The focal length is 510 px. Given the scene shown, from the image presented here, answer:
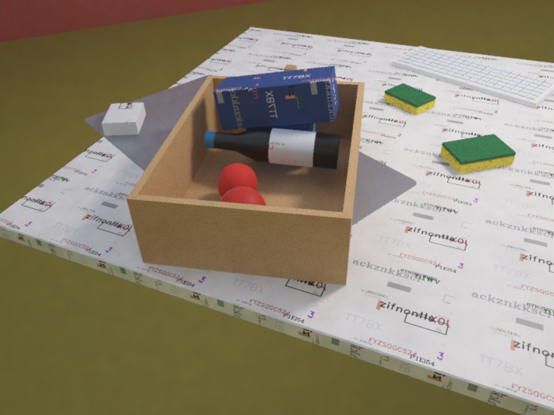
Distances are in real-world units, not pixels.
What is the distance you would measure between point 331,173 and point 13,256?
55.83 inches

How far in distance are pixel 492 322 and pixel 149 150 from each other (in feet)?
2.25

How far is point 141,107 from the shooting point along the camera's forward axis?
1.10 metres

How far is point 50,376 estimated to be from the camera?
1452mm

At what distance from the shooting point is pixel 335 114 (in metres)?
0.86

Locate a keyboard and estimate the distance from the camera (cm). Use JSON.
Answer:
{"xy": [478, 76], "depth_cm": 119.7}

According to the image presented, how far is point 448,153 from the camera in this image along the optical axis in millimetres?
939

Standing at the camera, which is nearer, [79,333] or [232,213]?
[232,213]

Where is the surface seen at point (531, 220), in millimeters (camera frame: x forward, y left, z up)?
(815, -401, -21)

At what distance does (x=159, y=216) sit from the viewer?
0.70 m

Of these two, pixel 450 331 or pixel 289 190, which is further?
pixel 289 190

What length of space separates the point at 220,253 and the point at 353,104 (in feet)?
1.39

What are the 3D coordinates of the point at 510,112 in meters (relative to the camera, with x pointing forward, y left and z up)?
(1.092, -0.494, 0.201)

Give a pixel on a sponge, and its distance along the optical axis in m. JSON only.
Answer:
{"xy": [409, 98], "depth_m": 1.100}

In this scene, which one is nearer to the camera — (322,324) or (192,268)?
(322,324)

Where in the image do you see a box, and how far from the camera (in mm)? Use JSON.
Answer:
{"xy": [278, 98], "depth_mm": 852}

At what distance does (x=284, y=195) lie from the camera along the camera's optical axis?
2.880 feet

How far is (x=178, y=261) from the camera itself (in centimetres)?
74.7

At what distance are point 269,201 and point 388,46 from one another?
758 millimetres

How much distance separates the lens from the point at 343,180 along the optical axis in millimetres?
908
